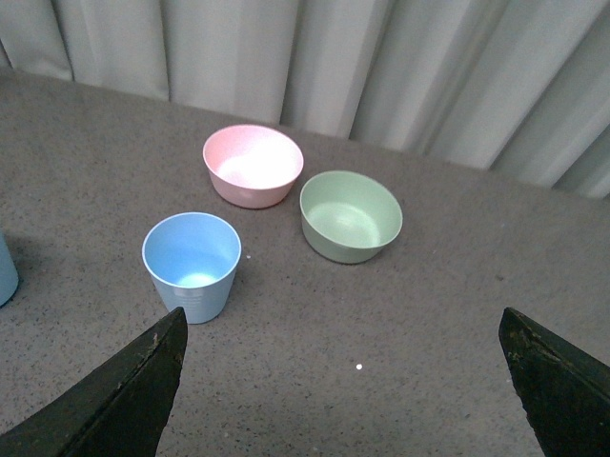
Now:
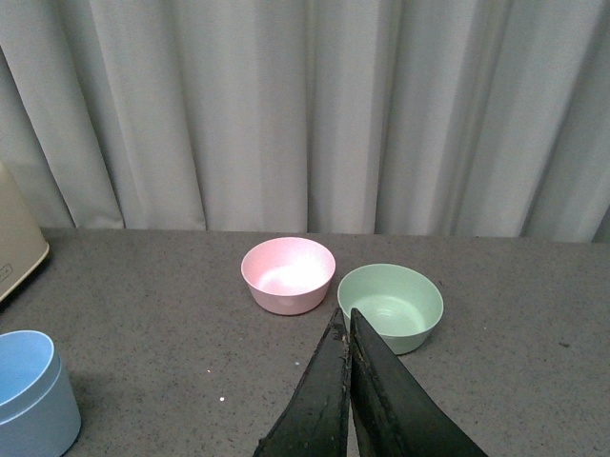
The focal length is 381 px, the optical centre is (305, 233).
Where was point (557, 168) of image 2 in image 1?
[545, 107]
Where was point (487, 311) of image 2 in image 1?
[440, 236]
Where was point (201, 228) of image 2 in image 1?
[163, 97]
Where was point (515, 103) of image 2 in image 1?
[530, 23]
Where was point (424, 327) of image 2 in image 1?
[378, 243]
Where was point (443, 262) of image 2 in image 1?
[410, 181]
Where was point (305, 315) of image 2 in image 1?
[263, 211]
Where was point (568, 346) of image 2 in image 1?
[502, 279]
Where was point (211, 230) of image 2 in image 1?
[174, 102]
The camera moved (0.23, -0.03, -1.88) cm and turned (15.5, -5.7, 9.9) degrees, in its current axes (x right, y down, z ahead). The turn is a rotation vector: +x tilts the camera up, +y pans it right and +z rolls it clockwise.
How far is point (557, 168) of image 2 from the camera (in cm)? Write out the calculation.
Match in image 1: (545, 107)
Lens distortion: small
With the camera's turn undone = (545, 107) rotated by (-15.5, 5.7, -9.9) degrees = (566, 168)
Shift in x = 566 - 557 = 9 px, too small to triangulate
Depth by eye: about 60.1 cm
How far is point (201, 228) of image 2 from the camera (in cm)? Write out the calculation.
Match in image 1: (163, 97)
Lens distortion: small
With the camera's turn undone = (163, 97) rotated by (-15.5, 5.7, -9.9) degrees = (199, 228)
Shift in x = 199 - 201 = -2 px, too small to triangulate
Depth by eye: about 65.0 cm
